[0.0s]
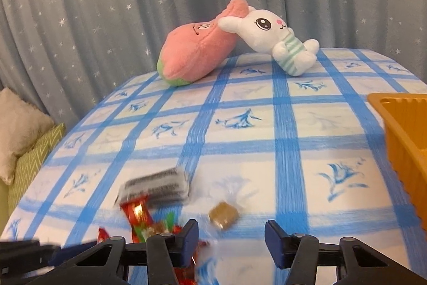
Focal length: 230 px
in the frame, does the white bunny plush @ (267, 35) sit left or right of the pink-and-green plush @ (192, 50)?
Right
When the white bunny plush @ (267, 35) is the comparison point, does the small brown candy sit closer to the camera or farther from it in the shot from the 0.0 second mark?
Closer
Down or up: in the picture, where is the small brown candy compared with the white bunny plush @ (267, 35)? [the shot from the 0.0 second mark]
Down
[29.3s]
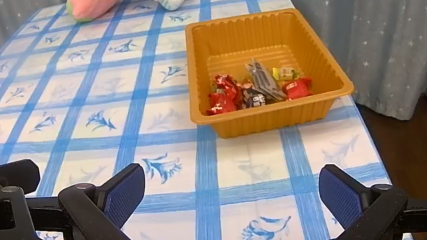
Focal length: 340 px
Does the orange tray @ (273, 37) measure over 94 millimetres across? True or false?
True
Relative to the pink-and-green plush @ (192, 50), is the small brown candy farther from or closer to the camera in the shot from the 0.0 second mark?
Closer
